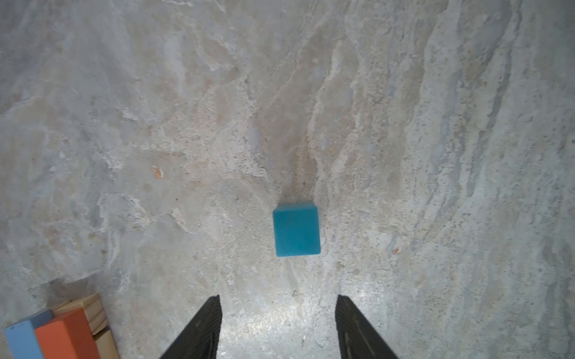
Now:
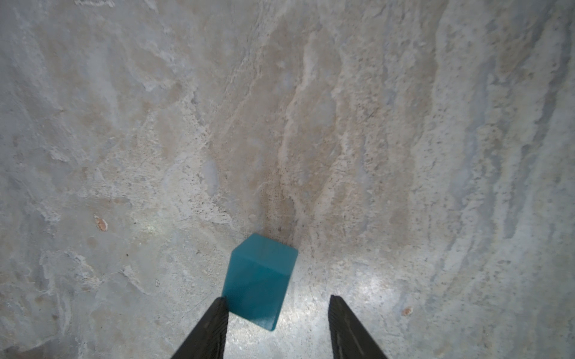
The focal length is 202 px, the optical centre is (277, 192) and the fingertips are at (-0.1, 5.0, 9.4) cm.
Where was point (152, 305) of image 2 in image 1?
[193, 242]
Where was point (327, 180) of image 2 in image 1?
[343, 147]
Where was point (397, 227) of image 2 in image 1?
[391, 185]
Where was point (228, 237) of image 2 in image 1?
[262, 188]
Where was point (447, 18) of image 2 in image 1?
[432, 40]
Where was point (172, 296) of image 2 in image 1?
[211, 235]
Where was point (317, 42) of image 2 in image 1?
[342, 47]
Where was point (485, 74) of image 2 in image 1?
[456, 80]
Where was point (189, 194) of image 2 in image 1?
[234, 152]
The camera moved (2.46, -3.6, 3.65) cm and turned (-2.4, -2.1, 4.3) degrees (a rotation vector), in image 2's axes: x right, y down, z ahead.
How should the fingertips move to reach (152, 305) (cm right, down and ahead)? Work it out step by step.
In image 1: (193, 242)
Lens distortion: small
Corrected for the turn = (193, 242) rotated by (2.4, 2.1, -4.3) degrees = (206, 238)
Shift in y = 238 - 305 = -67 px
Pixels from centre = 238 - 192 = 46 px
Depth = (focal length * move down - pixels from centre * move ahead) / shift = (202 * (-3.6) - 46 * 3.65) / (-67) = (-727.2 - 167.9) / (-67) = -895.1 / (-67) = 13.4 cm
Right of the camera ~ -8.2 cm
Down from the camera ~ 6.9 cm
From the fingertips = (right, down, depth) - fingertips = (-8.2, 6.9, 13.4) - (-0.1, 5.0, 9.4) = (-8.1, 1.9, 4.0) cm
Between the fingers? no
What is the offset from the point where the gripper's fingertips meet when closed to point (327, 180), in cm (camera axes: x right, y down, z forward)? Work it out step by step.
In image 1: (343, 147)
Lens distortion: small
Corrected for the turn = (343, 147) rotated by (2.4, 2.1, -4.3) degrees = (348, 132)
Shift in y = 132 - 180 = -48 px
Pixels from centre = 132 - 192 = -60 px
Depth = (focal length * move down - pixels from centre * move ahead) / shift = (202 * (-3.6) - (-60) * 3.65) / (-48) = (-727.2 - (-219)) / (-48) = -508.2 / (-48) = 10.6 cm
Right of the camera = (x - centre x) * depth / focal length = (327 - 277) * 10.6 / 202 = 2.6 cm
Down from the camera = (y - centre y) * depth / focal length = (180 - 192) * 10.6 / 202 = -0.6 cm
From the fingertips = (right, down, depth) - fingertips = (2.6, -0.6, 10.6) - (-0.1, 5.0, 9.4) = (2.7, -5.6, 1.2) cm
Between the fingers? no
